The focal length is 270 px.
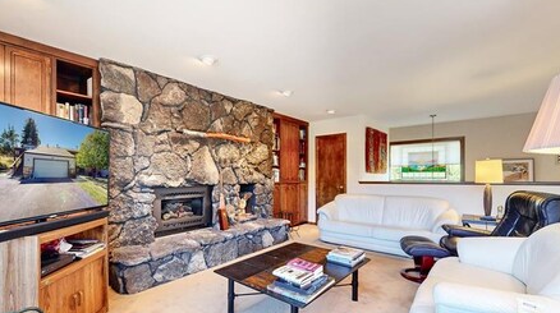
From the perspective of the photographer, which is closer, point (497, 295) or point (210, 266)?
point (497, 295)

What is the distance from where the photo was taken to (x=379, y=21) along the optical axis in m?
2.29

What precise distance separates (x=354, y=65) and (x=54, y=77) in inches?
120

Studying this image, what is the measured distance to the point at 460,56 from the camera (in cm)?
310

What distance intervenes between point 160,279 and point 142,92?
210 cm

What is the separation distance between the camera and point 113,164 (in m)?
2.71

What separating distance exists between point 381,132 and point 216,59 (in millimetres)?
5110

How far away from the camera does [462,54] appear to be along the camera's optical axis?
304 cm

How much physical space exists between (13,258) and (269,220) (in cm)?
343

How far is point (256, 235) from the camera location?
391cm

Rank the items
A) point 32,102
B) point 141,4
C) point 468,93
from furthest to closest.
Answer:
point 468,93 > point 32,102 > point 141,4

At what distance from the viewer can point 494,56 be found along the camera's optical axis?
314 cm

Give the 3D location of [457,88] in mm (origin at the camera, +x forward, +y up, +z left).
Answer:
(4256, 908, -2382)

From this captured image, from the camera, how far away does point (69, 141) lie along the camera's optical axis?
175 cm

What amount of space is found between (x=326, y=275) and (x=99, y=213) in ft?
6.04

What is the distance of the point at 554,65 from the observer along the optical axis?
11.3 ft

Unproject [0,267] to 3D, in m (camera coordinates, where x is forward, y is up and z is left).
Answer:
(1.23, -0.61, 1.53)

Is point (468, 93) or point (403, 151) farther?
point (403, 151)

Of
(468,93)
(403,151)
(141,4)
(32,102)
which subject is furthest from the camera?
(403,151)

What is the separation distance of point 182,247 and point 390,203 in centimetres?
326

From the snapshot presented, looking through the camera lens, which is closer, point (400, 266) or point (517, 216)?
point (517, 216)

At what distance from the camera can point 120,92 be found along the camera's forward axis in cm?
280

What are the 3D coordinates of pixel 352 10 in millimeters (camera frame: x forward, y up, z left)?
(2118, 1028, -477)
